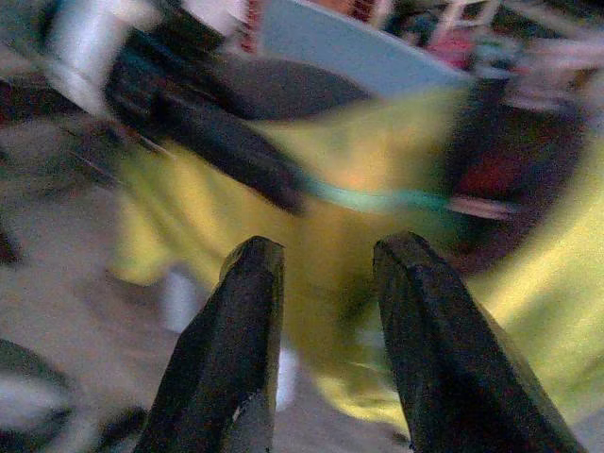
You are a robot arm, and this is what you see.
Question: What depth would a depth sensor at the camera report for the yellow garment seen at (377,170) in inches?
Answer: ~6.0 in

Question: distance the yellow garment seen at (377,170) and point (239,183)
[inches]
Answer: ~2.4 in

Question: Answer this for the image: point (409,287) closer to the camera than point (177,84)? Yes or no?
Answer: yes

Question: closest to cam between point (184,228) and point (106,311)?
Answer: point (184,228)

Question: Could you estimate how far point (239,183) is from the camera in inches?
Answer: ~6.8 in

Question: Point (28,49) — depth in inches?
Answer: ~5.7 in

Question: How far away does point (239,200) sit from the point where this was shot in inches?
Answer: ~7.1 in

